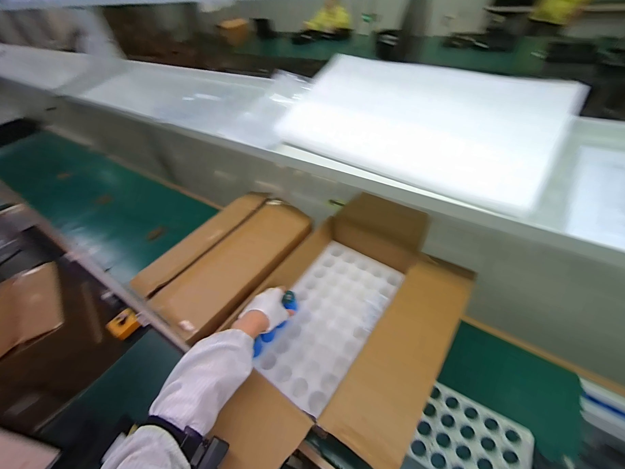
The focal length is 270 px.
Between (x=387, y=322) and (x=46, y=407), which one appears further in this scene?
(x=46, y=407)

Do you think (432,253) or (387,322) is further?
(432,253)

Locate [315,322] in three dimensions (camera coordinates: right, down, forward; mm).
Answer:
(9, 246, 746)

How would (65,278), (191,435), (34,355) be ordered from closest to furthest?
(191,435), (34,355), (65,278)

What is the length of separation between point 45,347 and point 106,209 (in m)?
0.830

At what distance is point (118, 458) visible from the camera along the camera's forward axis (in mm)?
337

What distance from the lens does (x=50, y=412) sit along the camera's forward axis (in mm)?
1304

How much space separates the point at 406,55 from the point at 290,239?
196.3cm

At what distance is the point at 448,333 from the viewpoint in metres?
0.544

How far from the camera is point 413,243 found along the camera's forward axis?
31.89 inches

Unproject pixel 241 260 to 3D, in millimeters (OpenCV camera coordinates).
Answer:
(-200, 74, 757)

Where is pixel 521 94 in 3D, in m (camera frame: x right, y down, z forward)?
(0.354, -0.235, 0.454)

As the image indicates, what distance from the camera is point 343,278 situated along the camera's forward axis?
0.835m

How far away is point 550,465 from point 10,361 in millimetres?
1893

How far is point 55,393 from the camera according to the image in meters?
1.265

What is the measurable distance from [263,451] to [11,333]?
1.416 m

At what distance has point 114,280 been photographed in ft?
3.911

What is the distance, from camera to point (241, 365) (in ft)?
1.559

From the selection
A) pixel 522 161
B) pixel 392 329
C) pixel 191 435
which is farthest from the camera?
pixel 392 329

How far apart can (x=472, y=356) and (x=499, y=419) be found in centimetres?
40.2

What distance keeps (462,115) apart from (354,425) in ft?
1.992

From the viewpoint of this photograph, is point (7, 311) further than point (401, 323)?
Yes

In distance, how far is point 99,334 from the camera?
133.5 centimetres
